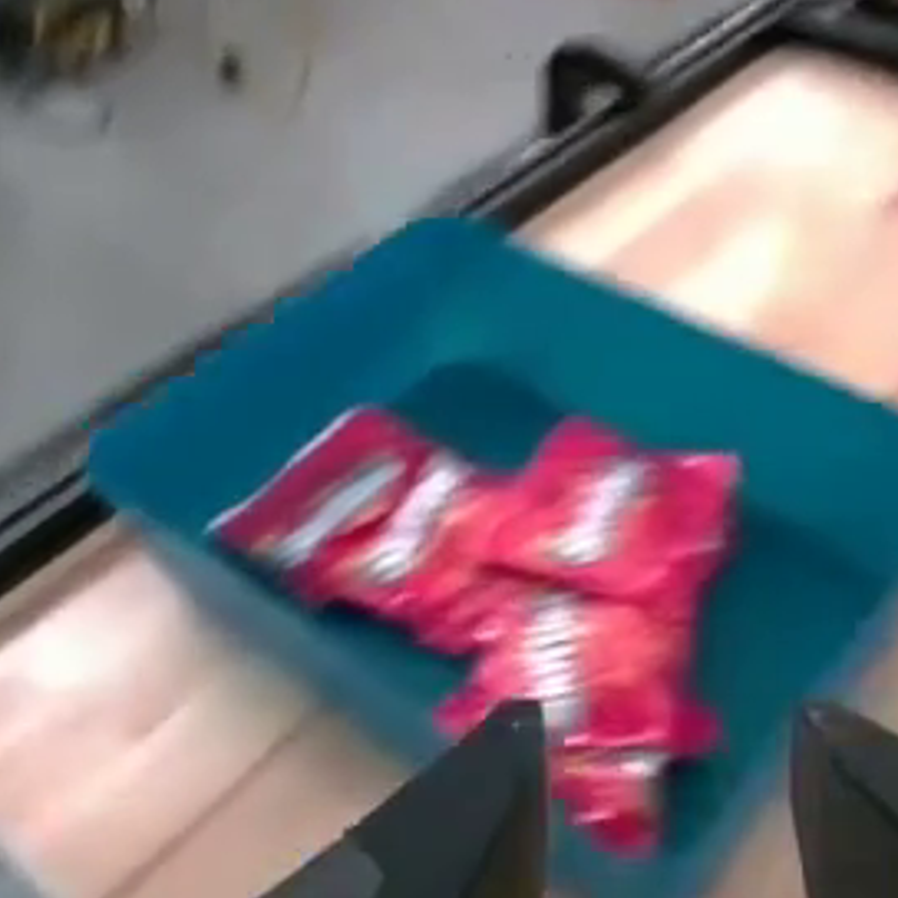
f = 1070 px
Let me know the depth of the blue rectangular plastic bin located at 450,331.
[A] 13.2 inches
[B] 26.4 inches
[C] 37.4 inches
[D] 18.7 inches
D
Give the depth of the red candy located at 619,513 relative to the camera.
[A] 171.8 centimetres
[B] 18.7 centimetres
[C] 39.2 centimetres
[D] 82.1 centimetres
C
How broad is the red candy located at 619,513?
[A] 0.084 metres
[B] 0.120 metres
A
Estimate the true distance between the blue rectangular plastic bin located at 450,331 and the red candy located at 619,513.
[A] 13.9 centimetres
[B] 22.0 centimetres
A
